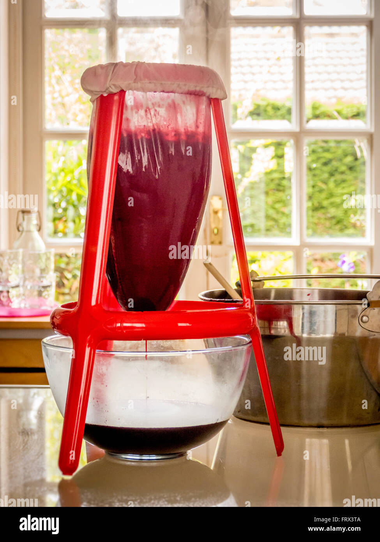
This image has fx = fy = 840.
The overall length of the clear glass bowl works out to 21.2 cm.
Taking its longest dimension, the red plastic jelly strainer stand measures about 40.7 cm.
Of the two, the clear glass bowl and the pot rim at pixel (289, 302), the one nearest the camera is the clear glass bowl.
